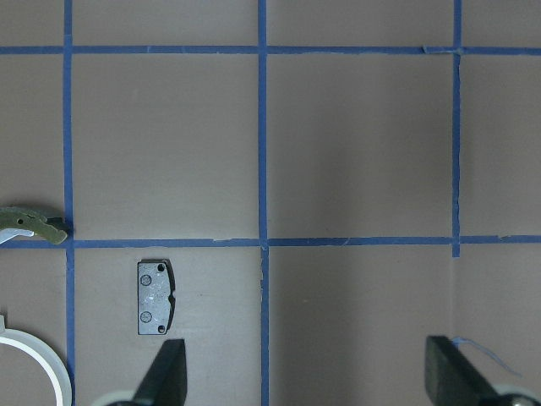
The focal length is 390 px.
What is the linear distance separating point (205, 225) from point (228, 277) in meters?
0.071

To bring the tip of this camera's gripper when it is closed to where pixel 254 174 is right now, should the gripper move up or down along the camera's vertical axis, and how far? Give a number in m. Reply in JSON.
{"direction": "up", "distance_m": 0.093}

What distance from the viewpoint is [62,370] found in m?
0.476

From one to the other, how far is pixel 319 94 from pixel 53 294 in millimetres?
412

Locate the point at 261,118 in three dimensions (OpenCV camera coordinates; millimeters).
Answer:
(-16, -103, 485)

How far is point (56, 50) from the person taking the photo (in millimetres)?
477

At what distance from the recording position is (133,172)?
1.580 ft

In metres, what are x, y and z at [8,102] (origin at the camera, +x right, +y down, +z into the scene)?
(-0.326, -0.122, 0.477)

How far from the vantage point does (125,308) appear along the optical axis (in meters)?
0.484

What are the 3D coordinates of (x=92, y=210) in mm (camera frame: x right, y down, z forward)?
(-224, 10, 481)

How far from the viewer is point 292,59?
0.484 m

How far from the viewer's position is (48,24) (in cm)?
47.6

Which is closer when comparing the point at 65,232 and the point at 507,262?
the point at 65,232

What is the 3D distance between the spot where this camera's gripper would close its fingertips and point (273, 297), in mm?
333

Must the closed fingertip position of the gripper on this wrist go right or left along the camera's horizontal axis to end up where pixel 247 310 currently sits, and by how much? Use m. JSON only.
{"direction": "left", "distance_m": 0.046}

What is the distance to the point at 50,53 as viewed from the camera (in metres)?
0.477

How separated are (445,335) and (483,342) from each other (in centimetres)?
5.1

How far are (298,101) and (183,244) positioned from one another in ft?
0.746

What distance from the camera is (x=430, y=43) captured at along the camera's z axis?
48.8 cm

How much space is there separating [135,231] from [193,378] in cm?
19.7

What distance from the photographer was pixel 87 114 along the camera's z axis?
47.9cm

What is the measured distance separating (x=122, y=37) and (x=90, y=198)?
201 millimetres

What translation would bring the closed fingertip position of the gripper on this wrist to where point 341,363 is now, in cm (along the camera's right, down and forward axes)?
(7.2, 14.4, 33.1)
